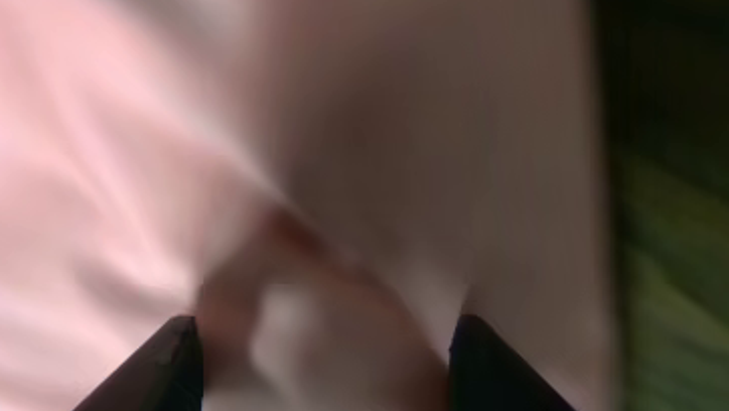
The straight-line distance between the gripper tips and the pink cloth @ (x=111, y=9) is 8.0 centimeters.
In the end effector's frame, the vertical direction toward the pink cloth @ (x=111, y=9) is up.
